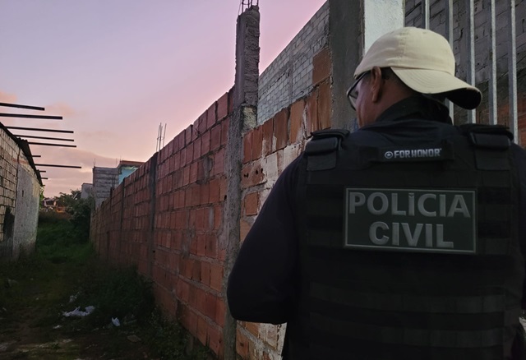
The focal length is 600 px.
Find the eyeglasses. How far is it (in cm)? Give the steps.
Position in the image: (353, 91)
Edges: (351, 107), (362, 72)
Apparent size = √((362 - 351)² + (107 - 72)²) = 37 px
Real size ≈ 7.9 cm
Depth = focal length · real size / apparent size = 600 · 7.9 / 37 = 128.1 cm
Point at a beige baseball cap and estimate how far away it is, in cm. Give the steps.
Position in the image: (420, 63)
Edges: (374, 42), (481, 96)
Apparent size = √((481 - 374)² + (96 - 42)²) = 120 px
Real size ≈ 23.6 cm
Depth = focal length · real size / apparent size = 600 · 23.6 / 120 = 118.0 cm
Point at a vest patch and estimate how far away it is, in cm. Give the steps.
Position in the image: (411, 220)
Edges: (343, 217), (475, 222)
Apparent size = √((475 - 343)² + (222 - 217)²) = 132 px
Real size ≈ 23.1 cm
Depth = focal length · real size / apparent size = 600 · 23.1 / 132 = 105.0 cm
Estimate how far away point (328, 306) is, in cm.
110.3
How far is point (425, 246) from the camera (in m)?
1.04
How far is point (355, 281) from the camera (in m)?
1.08
